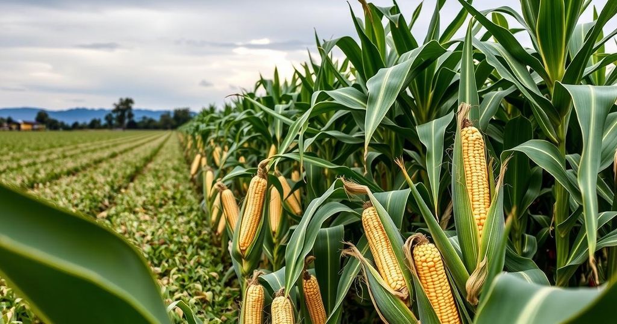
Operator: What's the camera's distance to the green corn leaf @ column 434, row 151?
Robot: 45.6in
